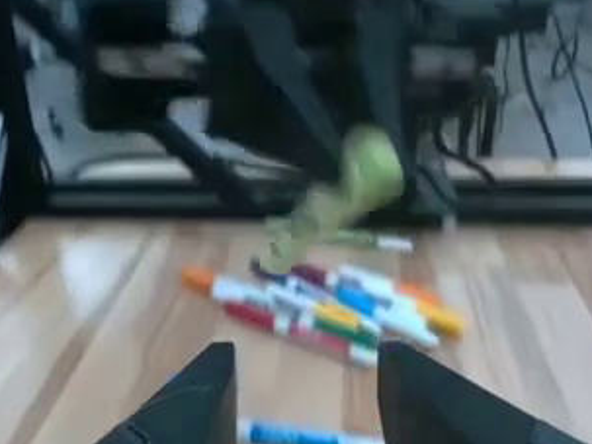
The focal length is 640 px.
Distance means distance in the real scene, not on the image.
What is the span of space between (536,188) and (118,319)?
414mm

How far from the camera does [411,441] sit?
8.8 cm

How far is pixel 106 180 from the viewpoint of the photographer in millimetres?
671

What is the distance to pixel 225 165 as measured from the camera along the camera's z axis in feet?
1.963

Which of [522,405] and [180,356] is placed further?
[180,356]

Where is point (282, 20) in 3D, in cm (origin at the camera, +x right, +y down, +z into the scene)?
(-0.6, -7.7, 24.9)

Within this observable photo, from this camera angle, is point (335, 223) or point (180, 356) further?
point (180, 356)

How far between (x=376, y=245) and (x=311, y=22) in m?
0.323

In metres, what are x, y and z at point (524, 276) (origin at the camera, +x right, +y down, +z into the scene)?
(0.179, 0.044, 0.514)

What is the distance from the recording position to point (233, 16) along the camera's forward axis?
9.34 inches

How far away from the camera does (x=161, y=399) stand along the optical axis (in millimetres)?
80

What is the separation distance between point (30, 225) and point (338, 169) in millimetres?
489

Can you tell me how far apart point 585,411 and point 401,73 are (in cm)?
24.1

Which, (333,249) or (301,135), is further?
(333,249)

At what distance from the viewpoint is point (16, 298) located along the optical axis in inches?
19.41

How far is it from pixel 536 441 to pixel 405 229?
20.68 inches

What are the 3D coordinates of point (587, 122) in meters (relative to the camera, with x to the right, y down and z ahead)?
(1.508, -0.515, 3.451)

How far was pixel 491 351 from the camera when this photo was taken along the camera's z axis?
42.7 centimetres

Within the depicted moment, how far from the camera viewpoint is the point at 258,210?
606 mm

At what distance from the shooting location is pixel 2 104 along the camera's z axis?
58.0 centimetres

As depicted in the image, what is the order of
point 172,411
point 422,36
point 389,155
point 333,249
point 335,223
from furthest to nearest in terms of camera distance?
point 333,249
point 422,36
point 335,223
point 389,155
point 172,411

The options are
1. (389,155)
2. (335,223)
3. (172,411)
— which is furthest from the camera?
(335,223)

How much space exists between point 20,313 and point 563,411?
1.255ft
